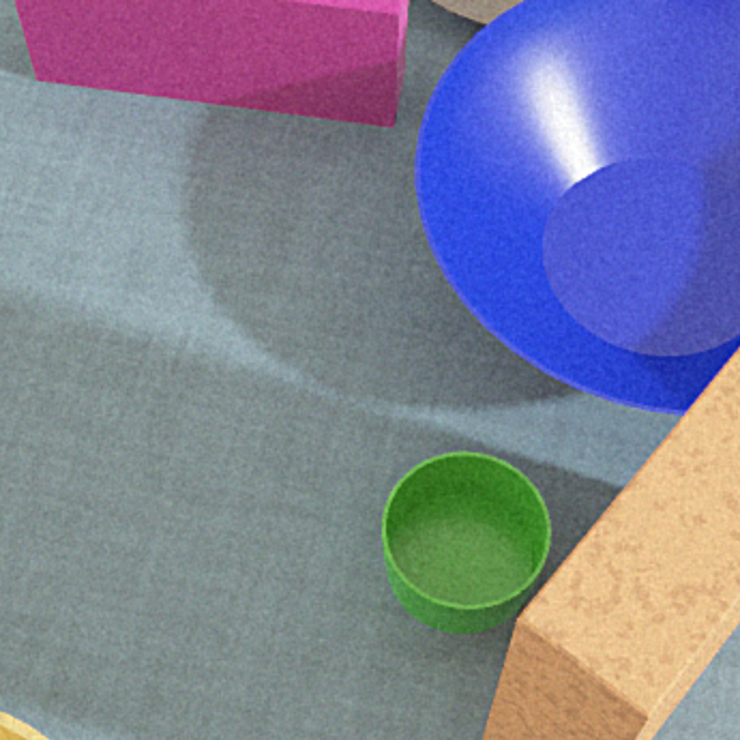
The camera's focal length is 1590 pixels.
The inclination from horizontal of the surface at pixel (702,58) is 46°.
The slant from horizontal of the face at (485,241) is 44°.
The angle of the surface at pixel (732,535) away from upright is 90°.
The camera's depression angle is 62°.
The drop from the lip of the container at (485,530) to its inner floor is 27 mm.
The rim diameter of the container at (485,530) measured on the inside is 51 mm.
